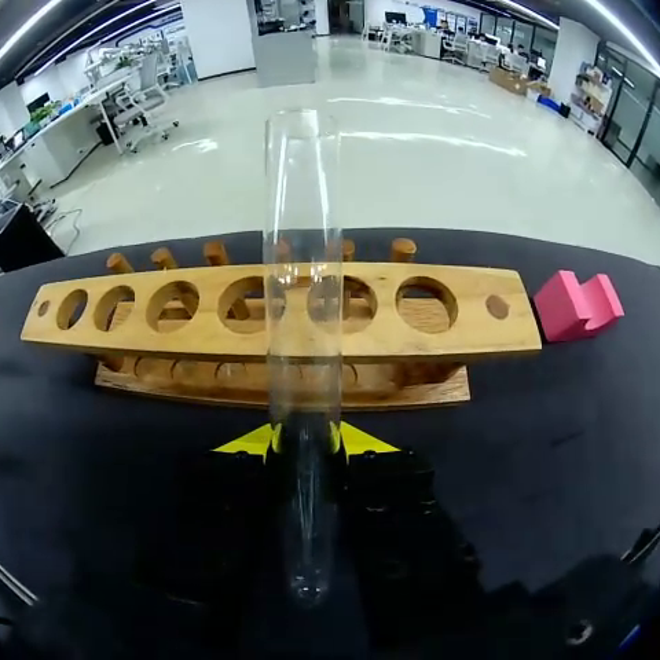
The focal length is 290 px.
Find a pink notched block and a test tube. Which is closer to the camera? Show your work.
Pink notched block: pixel (563, 312), depth ≈ 15.1 cm
Test tube: pixel (303, 233), depth ≈ 8.1 cm
Depths: 8.1 < 15.1
Closer to the camera: test tube
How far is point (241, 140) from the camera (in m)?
1.843
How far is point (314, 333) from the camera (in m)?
0.078
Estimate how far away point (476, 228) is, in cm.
134.8
